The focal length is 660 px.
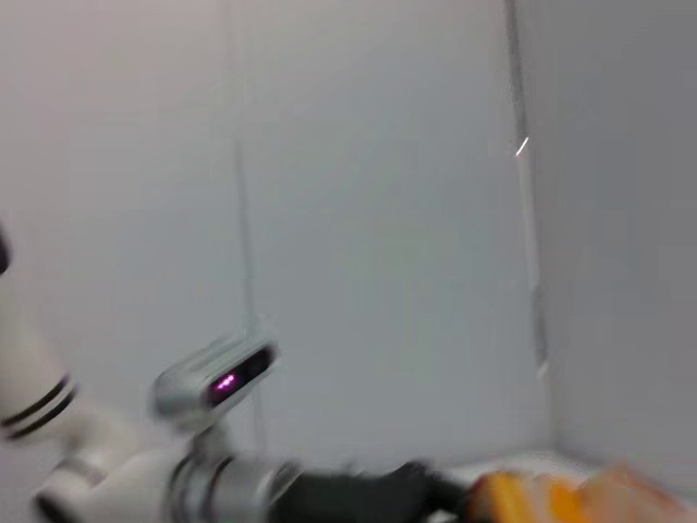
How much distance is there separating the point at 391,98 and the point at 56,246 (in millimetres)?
475

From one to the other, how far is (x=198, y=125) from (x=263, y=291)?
22.9 centimetres

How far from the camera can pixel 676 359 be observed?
0.74 metres

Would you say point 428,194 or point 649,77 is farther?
point 428,194

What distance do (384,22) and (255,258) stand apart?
37.0cm

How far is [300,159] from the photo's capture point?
34.84 inches

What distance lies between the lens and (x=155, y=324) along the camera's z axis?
0.84m

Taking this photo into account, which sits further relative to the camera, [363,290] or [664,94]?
[363,290]

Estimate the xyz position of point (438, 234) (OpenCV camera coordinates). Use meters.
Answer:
(0.117, -0.040, 0.932)

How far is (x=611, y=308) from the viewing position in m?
0.83

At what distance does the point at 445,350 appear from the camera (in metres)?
0.94

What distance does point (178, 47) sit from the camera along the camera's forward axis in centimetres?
84.7

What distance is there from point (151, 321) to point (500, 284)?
48.3cm

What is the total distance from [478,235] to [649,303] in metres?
0.26

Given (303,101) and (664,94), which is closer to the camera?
(664,94)

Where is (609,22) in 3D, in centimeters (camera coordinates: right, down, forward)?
(29.5, -28.0, 77.5)

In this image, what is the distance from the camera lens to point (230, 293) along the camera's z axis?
33.98 inches

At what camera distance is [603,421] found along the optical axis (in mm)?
858

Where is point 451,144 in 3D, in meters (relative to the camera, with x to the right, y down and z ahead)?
(0.135, -0.168, 0.933)

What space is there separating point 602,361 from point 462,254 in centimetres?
23.3

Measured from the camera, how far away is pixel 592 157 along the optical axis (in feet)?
2.71
